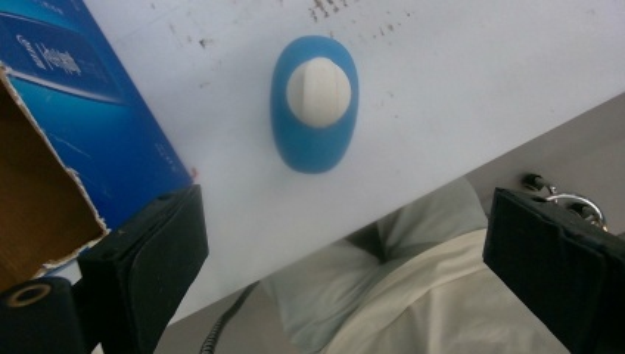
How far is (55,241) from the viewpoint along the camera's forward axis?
0.27 m

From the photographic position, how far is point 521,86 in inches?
13.94

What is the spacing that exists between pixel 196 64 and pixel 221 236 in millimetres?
189

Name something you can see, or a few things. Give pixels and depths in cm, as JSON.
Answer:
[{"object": "white cap", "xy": [317, 92], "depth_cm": 15.5}]

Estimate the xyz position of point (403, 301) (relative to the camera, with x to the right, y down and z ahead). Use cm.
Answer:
(13.8, 19.0, 48.8)

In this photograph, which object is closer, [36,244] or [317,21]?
[36,244]

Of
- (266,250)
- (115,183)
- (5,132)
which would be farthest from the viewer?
(266,250)

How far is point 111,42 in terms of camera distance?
32.1 cm

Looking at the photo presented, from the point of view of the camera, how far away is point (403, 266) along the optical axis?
0.52 metres

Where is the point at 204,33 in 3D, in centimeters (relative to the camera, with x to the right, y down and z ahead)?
(-11.1, -14.7, 32.5)

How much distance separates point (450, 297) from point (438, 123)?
0.27 m

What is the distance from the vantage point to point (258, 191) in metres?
0.36

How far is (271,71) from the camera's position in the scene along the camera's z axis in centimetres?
33.6

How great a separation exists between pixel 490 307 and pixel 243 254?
351 mm

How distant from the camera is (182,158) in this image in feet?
1.14

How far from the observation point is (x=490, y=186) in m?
1.05

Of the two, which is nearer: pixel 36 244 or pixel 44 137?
pixel 44 137

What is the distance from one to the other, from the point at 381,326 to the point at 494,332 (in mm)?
154
